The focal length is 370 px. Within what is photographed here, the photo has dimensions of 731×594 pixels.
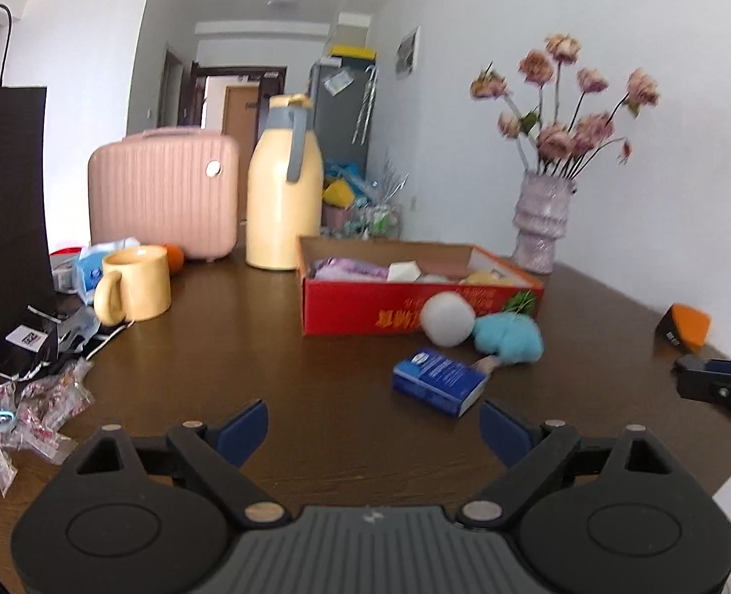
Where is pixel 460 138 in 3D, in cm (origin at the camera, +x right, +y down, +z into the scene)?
(44.6, -75.3, 161.7)

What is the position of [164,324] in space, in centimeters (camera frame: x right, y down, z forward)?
(-25.6, 3.3, 42.5)

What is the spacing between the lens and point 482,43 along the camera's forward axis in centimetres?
132.8

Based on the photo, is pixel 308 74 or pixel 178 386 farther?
pixel 308 74

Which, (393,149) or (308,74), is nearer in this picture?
(393,149)

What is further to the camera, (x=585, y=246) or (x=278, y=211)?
(x=585, y=246)

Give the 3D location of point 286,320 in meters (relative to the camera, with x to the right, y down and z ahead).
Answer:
(-0.101, 0.030, 0.472)

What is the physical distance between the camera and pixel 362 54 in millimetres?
2911

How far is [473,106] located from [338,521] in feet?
5.791

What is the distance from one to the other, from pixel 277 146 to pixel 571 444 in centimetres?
62.3

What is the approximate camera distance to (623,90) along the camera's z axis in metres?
0.691

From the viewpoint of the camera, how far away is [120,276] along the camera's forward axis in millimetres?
391

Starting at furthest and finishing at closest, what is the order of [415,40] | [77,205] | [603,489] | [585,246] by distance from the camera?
[77,205], [415,40], [585,246], [603,489]

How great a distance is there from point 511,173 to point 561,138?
712 millimetres

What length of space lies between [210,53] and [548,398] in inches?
204.87

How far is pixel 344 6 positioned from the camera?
2917 mm

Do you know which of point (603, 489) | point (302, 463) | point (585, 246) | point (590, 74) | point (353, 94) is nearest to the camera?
point (603, 489)

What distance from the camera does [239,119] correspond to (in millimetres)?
4496

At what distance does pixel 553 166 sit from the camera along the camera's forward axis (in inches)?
29.84

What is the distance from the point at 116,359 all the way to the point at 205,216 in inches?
14.32

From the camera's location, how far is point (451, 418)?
314mm

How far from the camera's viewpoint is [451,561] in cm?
4.6

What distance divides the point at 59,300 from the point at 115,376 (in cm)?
27.0
